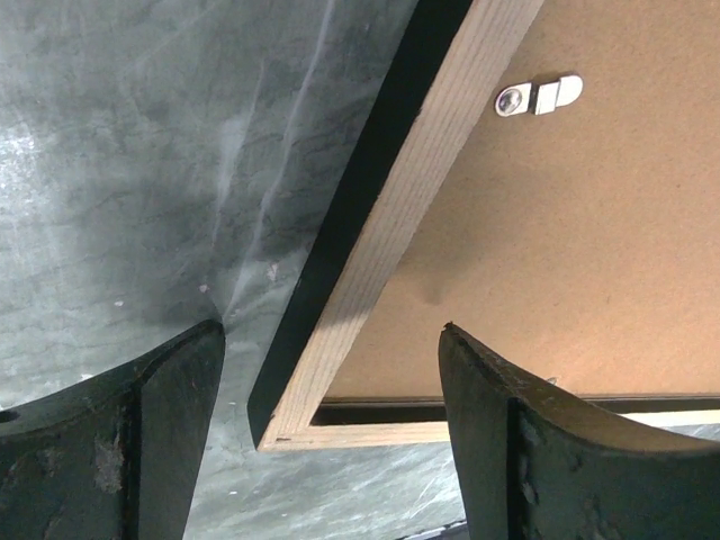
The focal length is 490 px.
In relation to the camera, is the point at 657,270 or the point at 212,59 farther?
the point at 657,270

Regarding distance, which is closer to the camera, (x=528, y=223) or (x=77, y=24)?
(x=77, y=24)

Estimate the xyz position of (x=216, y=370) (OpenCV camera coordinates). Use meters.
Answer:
(-0.042, 0.030, 0.142)

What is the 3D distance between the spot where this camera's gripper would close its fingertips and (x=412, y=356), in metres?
0.042

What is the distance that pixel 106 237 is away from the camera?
0.119 meters

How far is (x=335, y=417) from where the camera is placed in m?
0.173

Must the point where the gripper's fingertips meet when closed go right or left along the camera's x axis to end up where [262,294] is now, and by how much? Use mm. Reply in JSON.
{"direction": "left", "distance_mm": 20}

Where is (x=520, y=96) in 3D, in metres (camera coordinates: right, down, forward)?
(0.038, -0.042, 0.117)

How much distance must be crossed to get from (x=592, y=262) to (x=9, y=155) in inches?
6.96

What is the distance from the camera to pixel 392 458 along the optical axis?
0.247 m

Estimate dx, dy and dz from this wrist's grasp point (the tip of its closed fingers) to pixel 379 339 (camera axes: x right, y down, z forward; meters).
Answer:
(0.016, 0.005, 0.016)

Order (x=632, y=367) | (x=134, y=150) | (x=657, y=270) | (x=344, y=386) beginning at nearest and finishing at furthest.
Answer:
1. (x=134, y=150)
2. (x=344, y=386)
3. (x=657, y=270)
4. (x=632, y=367)

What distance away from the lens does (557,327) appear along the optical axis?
0.198 m

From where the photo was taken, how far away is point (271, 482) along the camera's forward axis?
224 millimetres

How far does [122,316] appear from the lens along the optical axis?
0.136 m

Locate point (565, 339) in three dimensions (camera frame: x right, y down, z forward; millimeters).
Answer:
(87, 29, 206)

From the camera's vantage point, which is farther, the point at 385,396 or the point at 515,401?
the point at 385,396

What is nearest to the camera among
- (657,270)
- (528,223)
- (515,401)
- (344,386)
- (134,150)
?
(515,401)

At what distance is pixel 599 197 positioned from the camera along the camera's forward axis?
15.5 centimetres

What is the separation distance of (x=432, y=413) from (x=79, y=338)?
0.130 meters

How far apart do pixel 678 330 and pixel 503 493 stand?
0.649 ft

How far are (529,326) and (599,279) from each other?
3.1 centimetres

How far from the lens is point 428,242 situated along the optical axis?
0.475 feet

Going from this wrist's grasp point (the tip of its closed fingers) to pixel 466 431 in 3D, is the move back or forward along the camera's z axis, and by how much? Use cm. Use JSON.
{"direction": "back", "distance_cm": 3.5}

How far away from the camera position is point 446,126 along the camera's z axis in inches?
4.19

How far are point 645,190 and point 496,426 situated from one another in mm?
112
